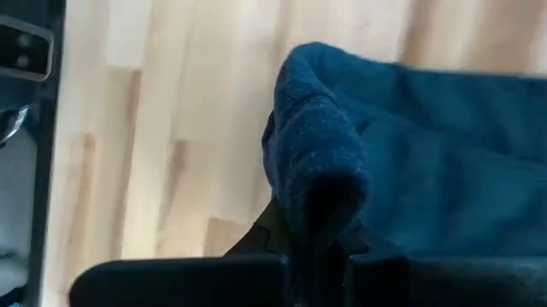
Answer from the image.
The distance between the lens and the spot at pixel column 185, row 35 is 24.4 centimetres.
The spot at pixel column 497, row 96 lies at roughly 19.1 centimetres from the camera.
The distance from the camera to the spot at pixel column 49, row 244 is 29.9 centimetres.
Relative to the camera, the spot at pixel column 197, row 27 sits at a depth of 24.1 centimetres.
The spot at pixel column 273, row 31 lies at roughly 22.6 centimetres from the camera.
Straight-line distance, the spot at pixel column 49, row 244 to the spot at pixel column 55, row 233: 1.5 centimetres.
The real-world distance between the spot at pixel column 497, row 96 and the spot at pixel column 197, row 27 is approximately 23.9 centimetres.
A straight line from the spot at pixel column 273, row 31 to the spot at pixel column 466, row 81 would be 14.9 centimetres long.
